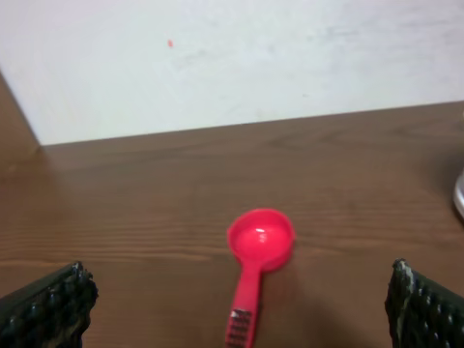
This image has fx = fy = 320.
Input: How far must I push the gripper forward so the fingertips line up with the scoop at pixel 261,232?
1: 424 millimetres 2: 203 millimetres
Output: 2
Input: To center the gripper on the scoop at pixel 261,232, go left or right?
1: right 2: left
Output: 1
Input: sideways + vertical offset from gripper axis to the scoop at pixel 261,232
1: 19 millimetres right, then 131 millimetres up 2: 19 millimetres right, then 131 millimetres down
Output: 2
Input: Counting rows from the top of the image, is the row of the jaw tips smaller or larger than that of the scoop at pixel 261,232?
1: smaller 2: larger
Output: 2
